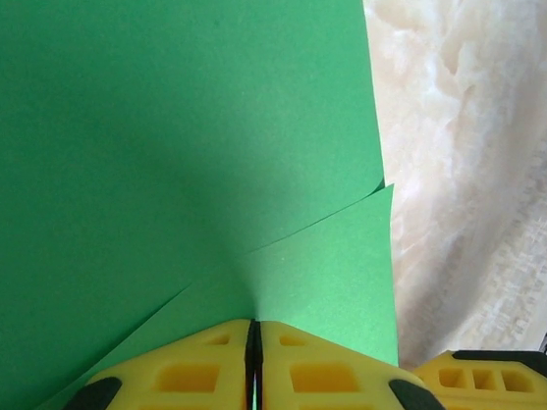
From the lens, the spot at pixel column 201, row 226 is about 0.07 m away.
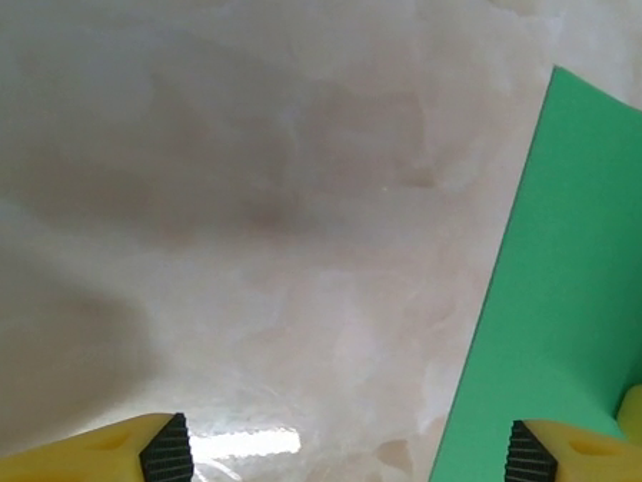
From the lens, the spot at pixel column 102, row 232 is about 0.10 m away.
